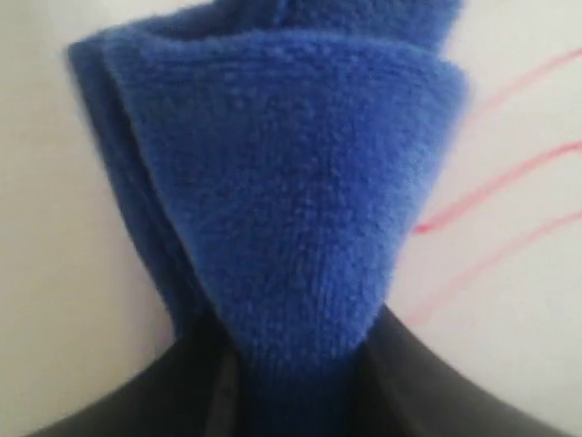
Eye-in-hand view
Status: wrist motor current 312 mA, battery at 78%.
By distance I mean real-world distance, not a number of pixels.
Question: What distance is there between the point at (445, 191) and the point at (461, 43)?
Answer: Close to 4.3 cm.

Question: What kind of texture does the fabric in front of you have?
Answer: It has a soft, fuzzy texture like terry towelling.

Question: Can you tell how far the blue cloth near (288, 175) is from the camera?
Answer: Somewhere near 8.4 cm.

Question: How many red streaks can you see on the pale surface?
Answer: There are three red streaks.

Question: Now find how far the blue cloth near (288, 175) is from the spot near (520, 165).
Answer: They're about 10.7 cm apart.

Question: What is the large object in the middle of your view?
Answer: It is a folded piece of blue cloth.

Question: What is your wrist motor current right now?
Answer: 312 mA

